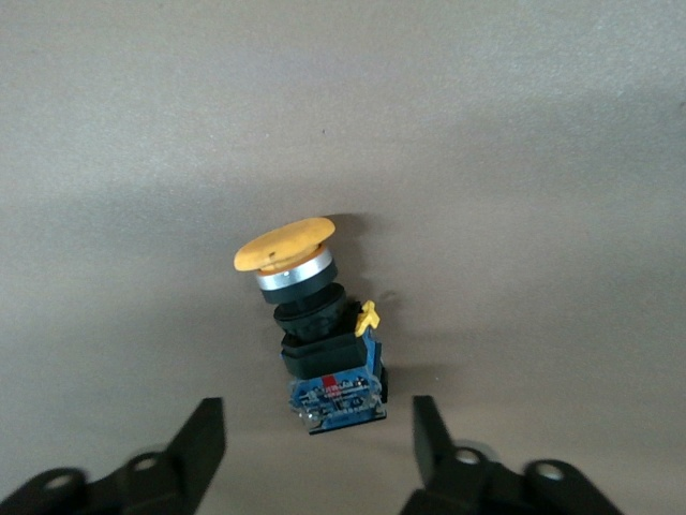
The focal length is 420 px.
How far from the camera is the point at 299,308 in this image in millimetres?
141

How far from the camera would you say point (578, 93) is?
141mm

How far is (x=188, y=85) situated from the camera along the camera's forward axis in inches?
6.16

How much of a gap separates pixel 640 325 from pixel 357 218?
117 mm

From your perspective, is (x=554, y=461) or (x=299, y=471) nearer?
(x=554, y=461)

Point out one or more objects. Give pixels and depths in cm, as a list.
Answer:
- button [313, 327]: 14.0 cm

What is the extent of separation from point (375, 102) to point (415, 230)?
49mm

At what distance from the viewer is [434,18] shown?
0.140 metres

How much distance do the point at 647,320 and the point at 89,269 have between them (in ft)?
0.763

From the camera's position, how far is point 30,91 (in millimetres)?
164

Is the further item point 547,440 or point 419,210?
point 547,440

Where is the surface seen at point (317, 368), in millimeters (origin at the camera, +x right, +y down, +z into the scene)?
(-10, 38, 143)

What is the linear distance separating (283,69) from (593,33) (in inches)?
4.16

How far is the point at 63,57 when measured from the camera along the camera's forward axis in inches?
6.25

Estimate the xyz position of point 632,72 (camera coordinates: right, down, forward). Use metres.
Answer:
(0.096, -0.062, 0.137)

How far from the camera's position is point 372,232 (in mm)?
162

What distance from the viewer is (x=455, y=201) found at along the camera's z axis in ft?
0.510

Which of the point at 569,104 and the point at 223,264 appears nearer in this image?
the point at 569,104
